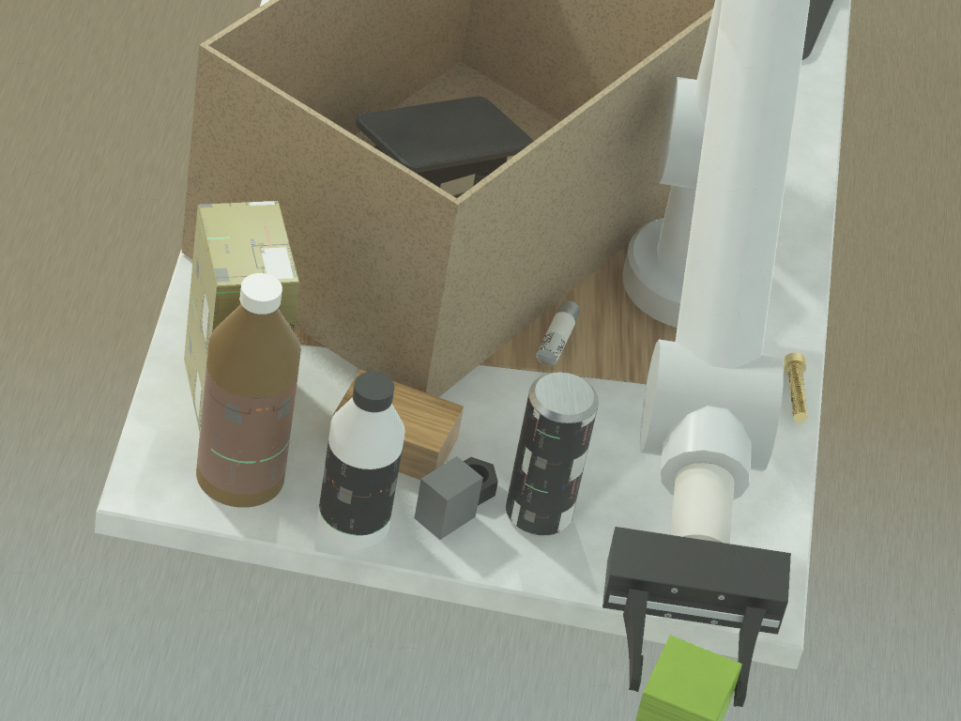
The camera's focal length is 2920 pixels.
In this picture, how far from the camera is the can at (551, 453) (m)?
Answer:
2.20
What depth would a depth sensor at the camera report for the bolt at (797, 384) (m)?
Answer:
2.41
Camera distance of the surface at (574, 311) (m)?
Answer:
2.43
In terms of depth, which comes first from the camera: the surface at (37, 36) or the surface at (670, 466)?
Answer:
surface at (670, 466)
